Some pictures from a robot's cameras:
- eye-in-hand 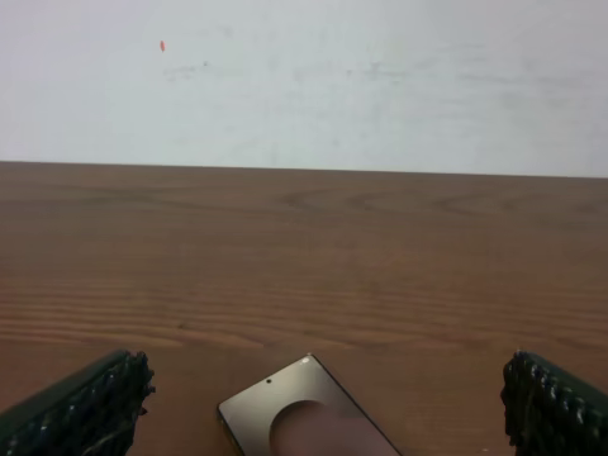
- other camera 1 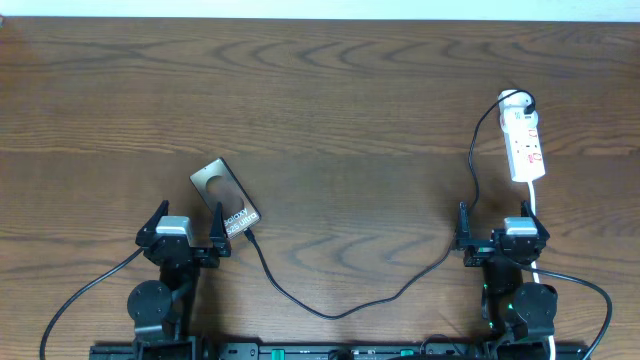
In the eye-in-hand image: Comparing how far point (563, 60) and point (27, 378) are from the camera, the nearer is point (27, 378).
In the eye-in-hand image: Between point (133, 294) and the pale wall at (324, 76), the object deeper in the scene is the pale wall at (324, 76).
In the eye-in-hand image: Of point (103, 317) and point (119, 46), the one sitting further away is point (119, 46).
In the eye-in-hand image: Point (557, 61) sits 54 centimetres from the camera.
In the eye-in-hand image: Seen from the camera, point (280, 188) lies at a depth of 57 centimetres.
